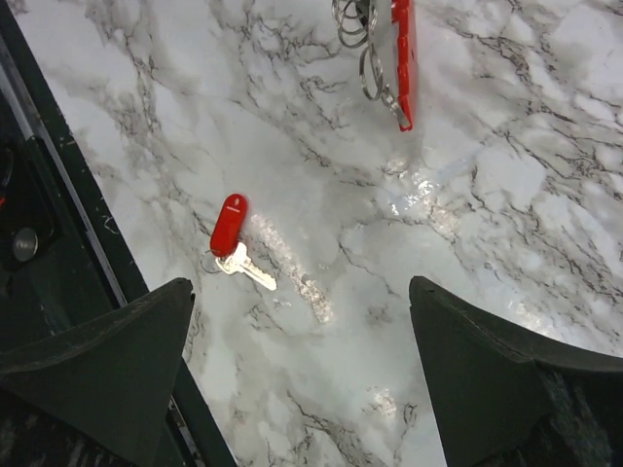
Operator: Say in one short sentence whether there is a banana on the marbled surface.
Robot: No, there is no banana on the marbled surface.
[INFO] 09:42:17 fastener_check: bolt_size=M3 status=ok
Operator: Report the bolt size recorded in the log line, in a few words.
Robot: M3
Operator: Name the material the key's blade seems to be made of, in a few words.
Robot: Shiny metal
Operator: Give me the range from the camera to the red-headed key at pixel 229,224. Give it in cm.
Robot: about 28.2 cm
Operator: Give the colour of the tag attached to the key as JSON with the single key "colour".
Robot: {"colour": "red"}
